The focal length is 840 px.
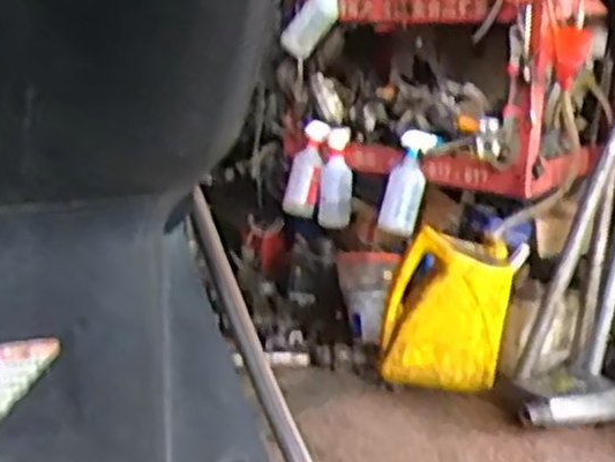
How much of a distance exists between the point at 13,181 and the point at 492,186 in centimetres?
148.7

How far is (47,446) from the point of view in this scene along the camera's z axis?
455 mm

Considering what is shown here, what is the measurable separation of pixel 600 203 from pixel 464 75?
0.601 metres

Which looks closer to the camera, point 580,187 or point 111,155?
point 111,155

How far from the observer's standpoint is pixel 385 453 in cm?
145.8

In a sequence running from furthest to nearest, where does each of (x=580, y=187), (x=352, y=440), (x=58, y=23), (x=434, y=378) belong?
1. (x=580, y=187)
2. (x=434, y=378)
3. (x=352, y=440)
4. (x=58, y=23)

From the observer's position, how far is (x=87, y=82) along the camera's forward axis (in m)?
0.417

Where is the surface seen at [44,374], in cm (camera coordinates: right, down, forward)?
(-14.4, 7.9, 45.7)

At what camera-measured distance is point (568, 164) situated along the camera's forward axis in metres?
1.823

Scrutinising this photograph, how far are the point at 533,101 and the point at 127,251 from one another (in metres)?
1.361

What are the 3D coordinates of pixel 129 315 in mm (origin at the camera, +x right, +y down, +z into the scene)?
(-109, 52, 514)

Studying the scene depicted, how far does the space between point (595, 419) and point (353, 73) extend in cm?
127.9

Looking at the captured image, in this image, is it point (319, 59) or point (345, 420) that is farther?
point (319, 59)

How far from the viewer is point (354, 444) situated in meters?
1.462

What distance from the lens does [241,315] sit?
2.290 ft

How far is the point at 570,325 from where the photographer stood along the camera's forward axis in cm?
177.0

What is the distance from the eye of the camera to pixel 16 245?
451 millimetres

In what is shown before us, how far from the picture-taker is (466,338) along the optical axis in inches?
66.36

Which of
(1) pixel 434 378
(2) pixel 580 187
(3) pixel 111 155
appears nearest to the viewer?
(3) pixel 111 155

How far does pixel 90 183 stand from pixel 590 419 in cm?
133.3

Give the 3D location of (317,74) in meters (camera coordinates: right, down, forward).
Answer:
(0.028, -0.432, 2.338)

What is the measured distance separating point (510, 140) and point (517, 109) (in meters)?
0.066

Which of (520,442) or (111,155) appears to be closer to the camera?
(111,155)
